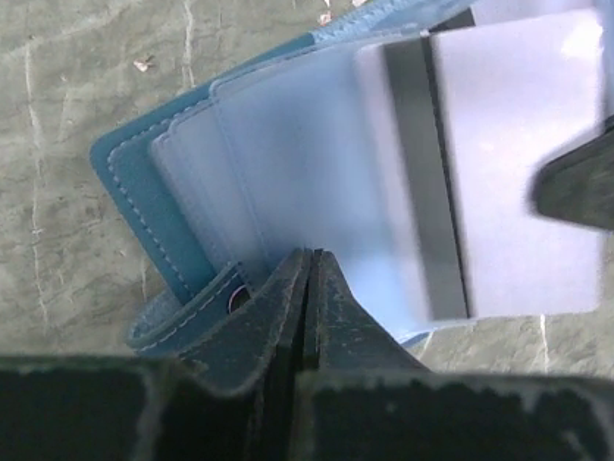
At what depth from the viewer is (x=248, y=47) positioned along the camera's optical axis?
0.433 ft

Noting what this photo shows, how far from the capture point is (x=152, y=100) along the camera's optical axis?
129 millimetres

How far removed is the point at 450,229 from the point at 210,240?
0.206 feet

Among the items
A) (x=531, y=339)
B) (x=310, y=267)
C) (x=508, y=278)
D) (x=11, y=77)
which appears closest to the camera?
(x=11, y=77)

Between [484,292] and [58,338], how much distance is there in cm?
11.2

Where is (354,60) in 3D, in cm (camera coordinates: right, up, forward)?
(1.1, 4.0, 13.4)

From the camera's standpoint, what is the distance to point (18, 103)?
0.12m

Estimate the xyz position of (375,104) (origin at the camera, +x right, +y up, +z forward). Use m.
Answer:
(0.017, 0.030, 0.138)

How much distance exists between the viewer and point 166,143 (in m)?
0.13

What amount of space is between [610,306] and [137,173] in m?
0.19

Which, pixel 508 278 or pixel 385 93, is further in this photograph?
pixel 508 278

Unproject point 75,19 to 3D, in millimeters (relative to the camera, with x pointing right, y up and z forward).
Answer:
(-47, 43, 117)

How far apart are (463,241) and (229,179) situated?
0.06 meters

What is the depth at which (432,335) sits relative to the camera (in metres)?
0.19

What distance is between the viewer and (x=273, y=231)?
148 millimetres

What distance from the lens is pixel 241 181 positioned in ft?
0.46

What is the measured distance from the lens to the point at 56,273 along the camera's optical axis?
13.7cm

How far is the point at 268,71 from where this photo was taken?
0.13 m

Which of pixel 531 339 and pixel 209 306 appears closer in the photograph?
pixel 209 306

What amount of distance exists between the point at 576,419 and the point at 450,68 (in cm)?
11.3

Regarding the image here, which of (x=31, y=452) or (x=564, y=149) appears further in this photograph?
(x=564, y=149)

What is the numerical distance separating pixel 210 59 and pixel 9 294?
0.231 ft

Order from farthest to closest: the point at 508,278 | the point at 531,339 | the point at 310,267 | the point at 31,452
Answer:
the point at 531,339 > the point at 508,278 > the point at 310,267 > the point at 31,452
